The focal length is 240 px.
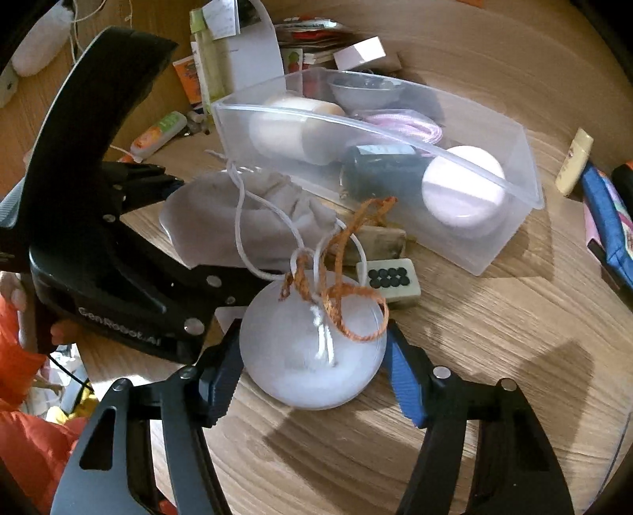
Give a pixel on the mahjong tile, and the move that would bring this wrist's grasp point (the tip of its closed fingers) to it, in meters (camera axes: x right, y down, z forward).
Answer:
(390,283), offset (0.040, -0.026, -0.003)

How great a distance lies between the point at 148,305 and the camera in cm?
7.5

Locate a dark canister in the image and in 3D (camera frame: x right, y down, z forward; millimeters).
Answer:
[380, 170], at (40, -55, 134)

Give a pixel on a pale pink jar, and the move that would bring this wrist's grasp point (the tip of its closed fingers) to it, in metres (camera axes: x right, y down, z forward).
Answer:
[463, 190], offset (0.077, -0.074, -0.024)

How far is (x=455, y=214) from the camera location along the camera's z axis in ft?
0.393

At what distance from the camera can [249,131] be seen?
17.7 centimetres

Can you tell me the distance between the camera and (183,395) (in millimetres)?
61

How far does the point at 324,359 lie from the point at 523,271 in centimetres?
16.7

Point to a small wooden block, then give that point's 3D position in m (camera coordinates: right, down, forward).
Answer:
[380, 242], at (0.039, -0.013, 0.139)

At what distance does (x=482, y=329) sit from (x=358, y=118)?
0.756 feet

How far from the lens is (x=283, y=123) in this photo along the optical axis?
0.150m

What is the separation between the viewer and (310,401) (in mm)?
85

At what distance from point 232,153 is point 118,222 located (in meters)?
0.164

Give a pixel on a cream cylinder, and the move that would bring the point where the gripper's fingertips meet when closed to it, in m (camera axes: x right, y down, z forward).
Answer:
[293, 127], offset (-0.015, -0.130, 0.019)

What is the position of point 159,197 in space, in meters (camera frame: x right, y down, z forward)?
(-0.105, -0.045, 0.138)

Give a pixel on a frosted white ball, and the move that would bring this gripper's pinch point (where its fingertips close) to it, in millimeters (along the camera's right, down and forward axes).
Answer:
(313, 349), offset (-1, -2, -35)

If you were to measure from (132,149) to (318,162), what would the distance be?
338 mm

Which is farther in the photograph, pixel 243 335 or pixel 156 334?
pixel 243 335

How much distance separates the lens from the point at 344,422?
100 mm

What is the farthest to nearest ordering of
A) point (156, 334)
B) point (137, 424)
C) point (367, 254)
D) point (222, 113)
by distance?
1. point (222, 113)
2. point (367, 254)
3. point (156, 334)
4. point (137, 424)

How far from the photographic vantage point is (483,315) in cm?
12.3

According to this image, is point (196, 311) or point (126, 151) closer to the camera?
point (196, 311)

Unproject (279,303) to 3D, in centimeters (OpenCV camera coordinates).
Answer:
(-1.5, 1.7, 10.4)
